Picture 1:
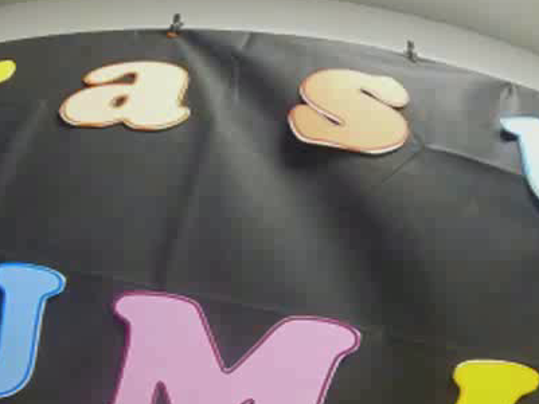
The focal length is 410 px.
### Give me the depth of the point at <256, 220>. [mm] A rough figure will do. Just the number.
595

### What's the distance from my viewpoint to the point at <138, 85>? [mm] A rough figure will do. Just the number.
696

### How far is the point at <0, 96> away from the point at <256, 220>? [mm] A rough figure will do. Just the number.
603

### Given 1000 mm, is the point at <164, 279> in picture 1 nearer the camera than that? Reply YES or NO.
YES

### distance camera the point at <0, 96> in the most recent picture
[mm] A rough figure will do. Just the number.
675

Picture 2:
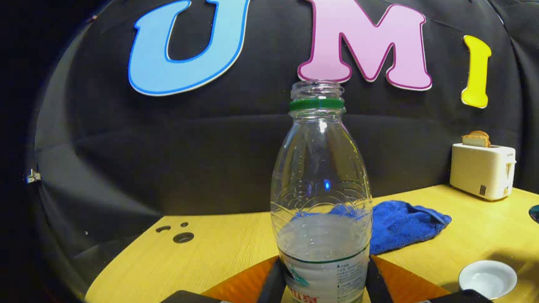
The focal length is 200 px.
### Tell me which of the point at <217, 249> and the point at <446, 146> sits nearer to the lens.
point at <217, 249>

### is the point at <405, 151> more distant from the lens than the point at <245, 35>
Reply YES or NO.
YES

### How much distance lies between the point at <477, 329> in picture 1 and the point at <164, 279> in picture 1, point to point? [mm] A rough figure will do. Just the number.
516

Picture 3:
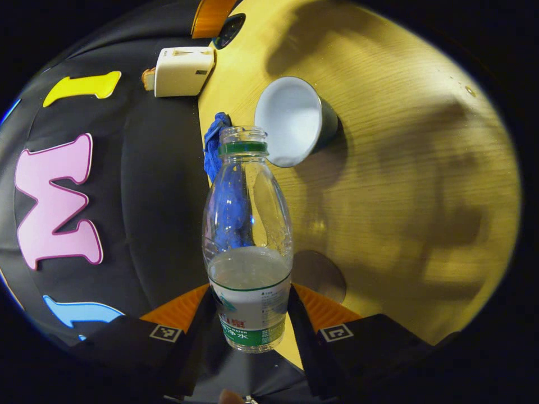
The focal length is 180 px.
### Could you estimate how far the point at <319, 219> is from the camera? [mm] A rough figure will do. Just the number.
189

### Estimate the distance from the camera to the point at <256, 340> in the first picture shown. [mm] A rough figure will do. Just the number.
536

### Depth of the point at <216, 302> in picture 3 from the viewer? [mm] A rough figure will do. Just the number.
106

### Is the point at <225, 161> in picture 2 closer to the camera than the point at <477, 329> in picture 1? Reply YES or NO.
YES

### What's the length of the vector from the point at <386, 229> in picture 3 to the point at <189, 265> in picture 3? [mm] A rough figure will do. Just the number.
476

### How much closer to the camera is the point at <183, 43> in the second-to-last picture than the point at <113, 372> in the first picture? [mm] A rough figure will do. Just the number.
146

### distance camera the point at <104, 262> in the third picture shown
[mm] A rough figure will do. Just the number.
268

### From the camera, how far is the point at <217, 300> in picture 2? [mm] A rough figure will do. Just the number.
69

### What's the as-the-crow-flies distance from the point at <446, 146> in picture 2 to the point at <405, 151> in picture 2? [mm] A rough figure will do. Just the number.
173

